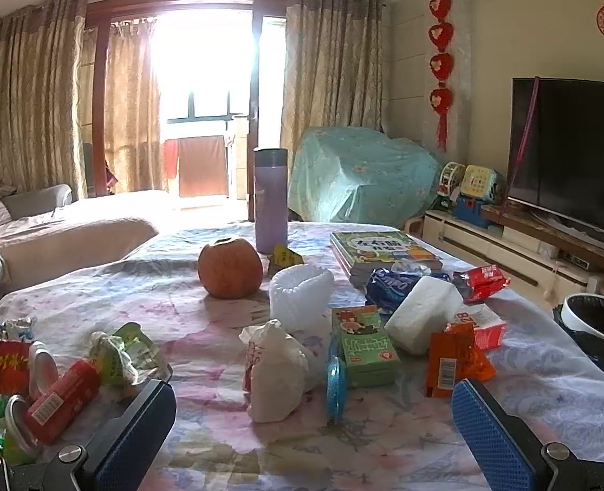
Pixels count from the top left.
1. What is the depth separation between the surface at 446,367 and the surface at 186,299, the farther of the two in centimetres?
approximately 17.8 centimeters
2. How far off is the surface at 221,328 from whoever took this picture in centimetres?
approximately 38.3 centimeters
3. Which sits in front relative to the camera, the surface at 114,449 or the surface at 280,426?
the surface at 114,449
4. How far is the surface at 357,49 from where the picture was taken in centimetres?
approximately 243.1 centimeters
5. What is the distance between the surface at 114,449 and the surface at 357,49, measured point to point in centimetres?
approximately 294.6 centimeters
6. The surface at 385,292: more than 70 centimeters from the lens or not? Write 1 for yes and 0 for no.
0
